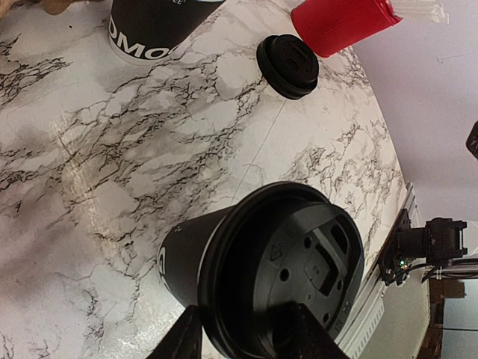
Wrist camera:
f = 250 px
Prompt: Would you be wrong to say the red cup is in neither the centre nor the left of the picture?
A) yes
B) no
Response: B

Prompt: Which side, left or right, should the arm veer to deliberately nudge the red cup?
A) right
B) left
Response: A

